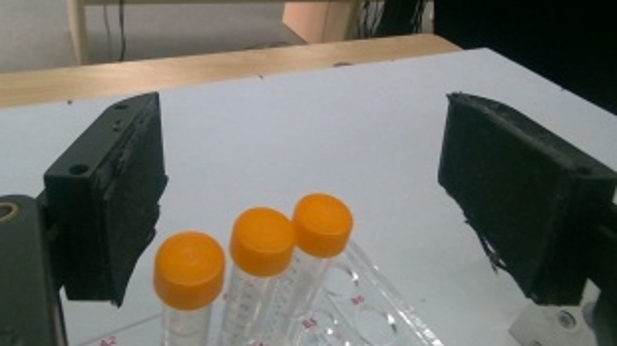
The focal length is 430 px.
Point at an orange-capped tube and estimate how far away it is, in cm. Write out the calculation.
Position in the image: (190, 263)
Endpoints: (156, 292), (219, 292)
Apparent size = 219 − 156 = 63 px
True size ≈ 1.8 cm
Depth = focal length × true size / apparent size = 430 × 1.8 / 63 = 12.3 cm
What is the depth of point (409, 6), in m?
1.57
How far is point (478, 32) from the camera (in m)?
1.38
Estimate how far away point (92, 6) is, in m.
1.58
